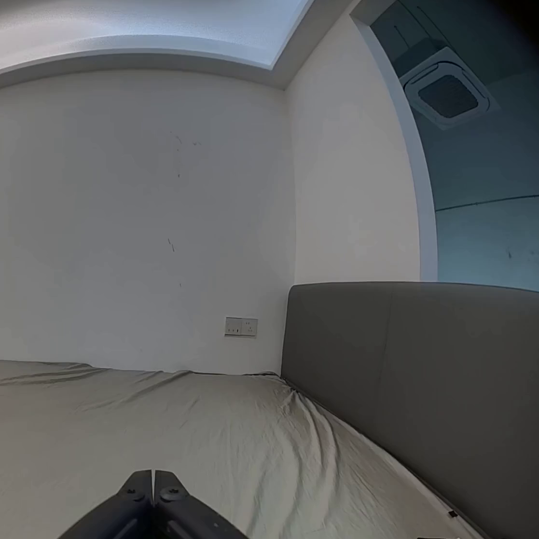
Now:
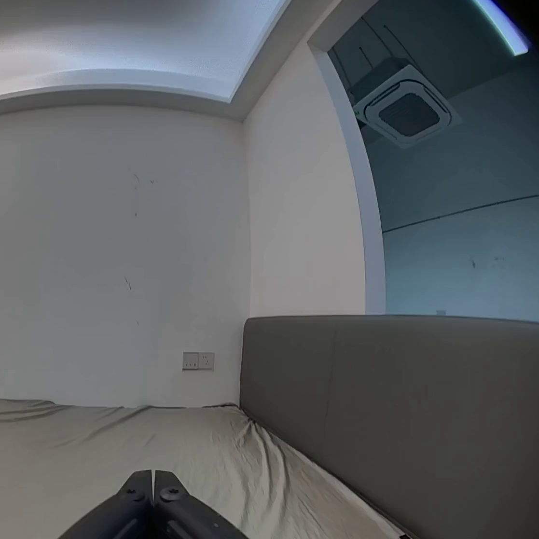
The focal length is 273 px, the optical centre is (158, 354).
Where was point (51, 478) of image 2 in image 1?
[93, 439]
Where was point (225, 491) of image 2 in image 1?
[277, 457]
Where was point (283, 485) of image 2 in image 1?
[334, 454]
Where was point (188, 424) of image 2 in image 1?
[230, 391]
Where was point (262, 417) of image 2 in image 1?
[306, 387]
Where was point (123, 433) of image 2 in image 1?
[165, 396]
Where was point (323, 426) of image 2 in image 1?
[373, 396]
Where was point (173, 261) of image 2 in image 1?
[217, 224]
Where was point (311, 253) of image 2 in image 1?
[362, 220]
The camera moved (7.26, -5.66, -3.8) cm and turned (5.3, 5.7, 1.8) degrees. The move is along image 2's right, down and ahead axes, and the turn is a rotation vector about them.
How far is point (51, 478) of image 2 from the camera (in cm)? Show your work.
Match in image 1: (93, 439)
Lens distortion: too large to triangulate
Depth by eye: about 70.5 cm
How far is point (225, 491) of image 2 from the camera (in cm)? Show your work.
Match in image 1: (277, 457)
Lens distortion: too large to triangulate
Depth by eye: about 68.7 cm
